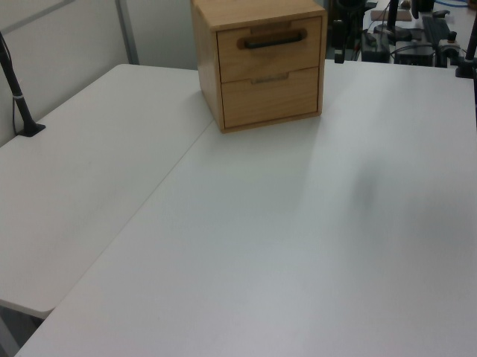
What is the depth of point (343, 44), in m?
1.02
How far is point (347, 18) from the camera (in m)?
1.01
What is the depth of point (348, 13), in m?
1.00
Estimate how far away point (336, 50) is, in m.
1.04
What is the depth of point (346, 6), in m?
0.99
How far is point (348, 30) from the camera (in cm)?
102.5
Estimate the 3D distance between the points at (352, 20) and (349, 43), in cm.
10.0
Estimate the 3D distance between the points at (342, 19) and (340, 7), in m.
0.03
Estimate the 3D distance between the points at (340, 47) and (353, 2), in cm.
9.7
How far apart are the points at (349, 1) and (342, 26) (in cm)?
5.4
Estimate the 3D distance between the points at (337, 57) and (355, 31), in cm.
10.2
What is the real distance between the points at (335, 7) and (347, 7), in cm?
2.8
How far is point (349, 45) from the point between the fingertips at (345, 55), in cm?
4.4
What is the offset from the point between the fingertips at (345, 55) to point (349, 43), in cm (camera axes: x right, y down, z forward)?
1.5, -3.6, 2.4
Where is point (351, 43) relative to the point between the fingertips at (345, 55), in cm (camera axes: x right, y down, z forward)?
2.0, -3.5, 2.1
